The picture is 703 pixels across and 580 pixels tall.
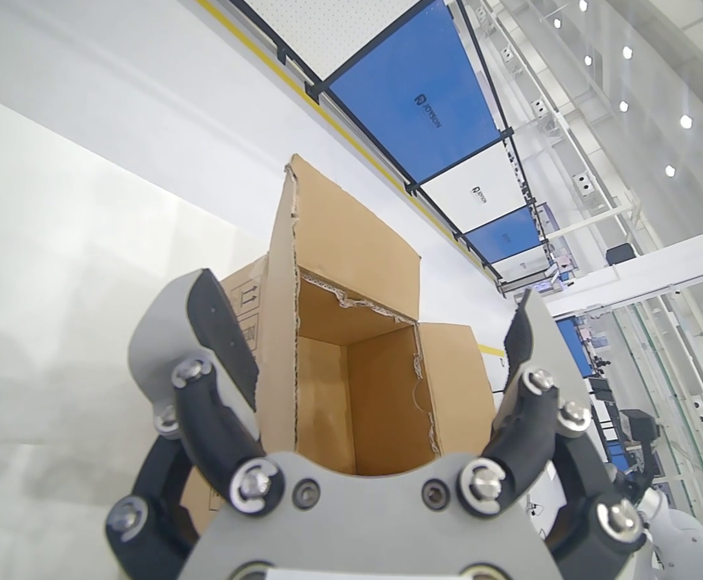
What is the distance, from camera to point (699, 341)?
4718mm

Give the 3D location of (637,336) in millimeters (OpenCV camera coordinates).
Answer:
(5462, 906, 5369)

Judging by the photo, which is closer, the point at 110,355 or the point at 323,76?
the point at 110,355

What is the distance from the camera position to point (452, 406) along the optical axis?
0.476 meters

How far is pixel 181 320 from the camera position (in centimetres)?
8.8

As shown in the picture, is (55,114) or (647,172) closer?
(55,114)

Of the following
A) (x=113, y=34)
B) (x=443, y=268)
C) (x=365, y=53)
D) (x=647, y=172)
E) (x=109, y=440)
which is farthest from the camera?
(x=647, y=172)

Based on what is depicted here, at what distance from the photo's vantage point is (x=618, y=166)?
16.363 feet

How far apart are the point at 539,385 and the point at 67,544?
36.9 centimetres

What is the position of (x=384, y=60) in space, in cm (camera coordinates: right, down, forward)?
(22.4, -160.8, 204.1)

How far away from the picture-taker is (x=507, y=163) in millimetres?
2949

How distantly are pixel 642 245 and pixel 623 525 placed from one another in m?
6.821

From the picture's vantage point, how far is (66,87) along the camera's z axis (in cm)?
92.2

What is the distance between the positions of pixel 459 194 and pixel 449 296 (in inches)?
46.20

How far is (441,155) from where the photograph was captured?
2.835 meters

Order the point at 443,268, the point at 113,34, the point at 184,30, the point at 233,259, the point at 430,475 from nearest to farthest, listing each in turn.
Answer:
the point at 430,475, the point at 233,259, the point at 113,34, the point at 184,30, the point at 443,268

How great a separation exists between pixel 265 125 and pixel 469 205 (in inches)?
103.77

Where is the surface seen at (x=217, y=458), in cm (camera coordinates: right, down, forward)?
(-3.0, 3.7, 7.0)

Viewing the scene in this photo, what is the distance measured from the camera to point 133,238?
1.192 feet

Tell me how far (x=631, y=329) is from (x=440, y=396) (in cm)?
727.0

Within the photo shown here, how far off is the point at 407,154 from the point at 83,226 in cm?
287.9

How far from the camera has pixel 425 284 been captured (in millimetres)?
2751

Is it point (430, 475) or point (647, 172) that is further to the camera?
point (647, 172)
